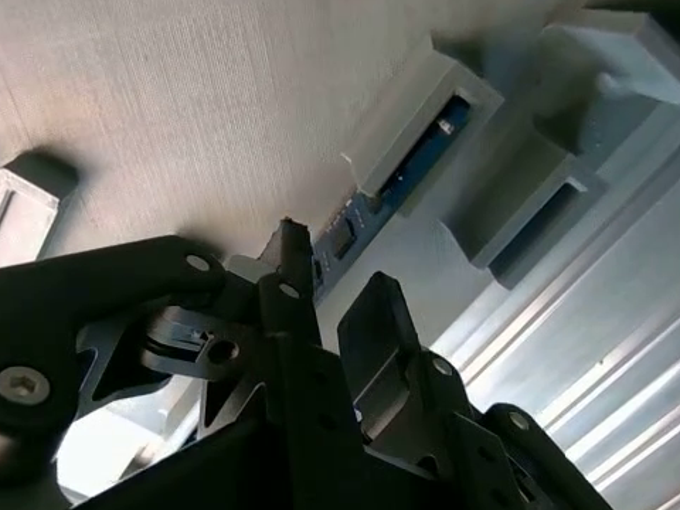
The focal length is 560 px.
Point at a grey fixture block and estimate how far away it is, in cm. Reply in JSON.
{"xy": [432, 77], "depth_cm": 12.7}
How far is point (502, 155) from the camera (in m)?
0.15
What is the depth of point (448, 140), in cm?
12.6
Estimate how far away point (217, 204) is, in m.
0.16
